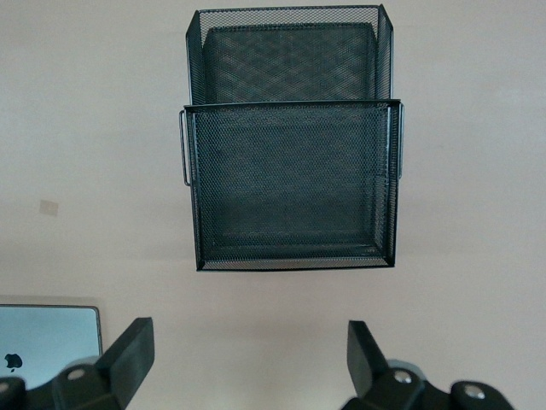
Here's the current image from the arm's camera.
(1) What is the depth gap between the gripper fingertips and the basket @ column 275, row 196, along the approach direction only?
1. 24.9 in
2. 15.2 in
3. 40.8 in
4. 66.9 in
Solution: 2
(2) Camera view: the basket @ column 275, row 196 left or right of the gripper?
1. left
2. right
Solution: 2
